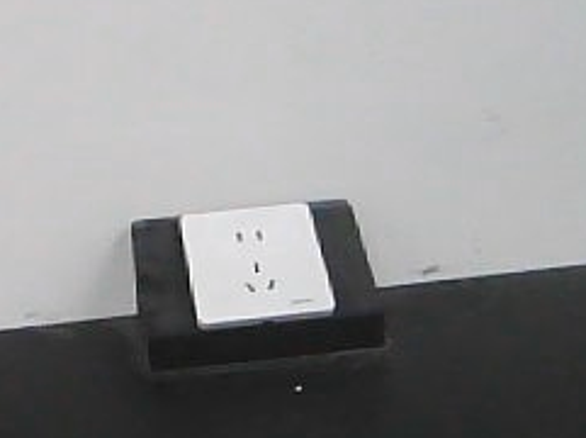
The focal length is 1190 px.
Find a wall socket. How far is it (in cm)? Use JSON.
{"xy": [256, 259], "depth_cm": 76.3}
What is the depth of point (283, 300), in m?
0.741
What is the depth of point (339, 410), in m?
0.676
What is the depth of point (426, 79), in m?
0.782
